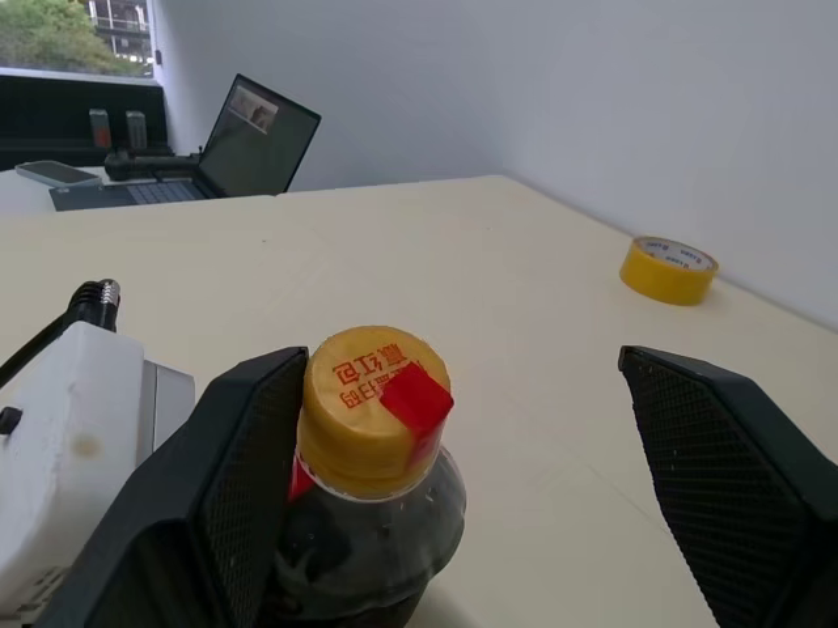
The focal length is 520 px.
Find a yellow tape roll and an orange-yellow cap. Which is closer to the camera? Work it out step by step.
Yellow tape roll: pixel (668, 271), depth ≈ 49.5 cm
Orange-yellow cap: pixel (356, 444), depth ≈ 9.1 cm
Compare the depths: 9.1 < 49.5
Answer: orange-yellow cap
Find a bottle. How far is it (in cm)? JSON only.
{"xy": [373, 522], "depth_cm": 11.4}
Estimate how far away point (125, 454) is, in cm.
9.1
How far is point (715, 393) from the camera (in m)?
0.075
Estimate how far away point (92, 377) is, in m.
0.098
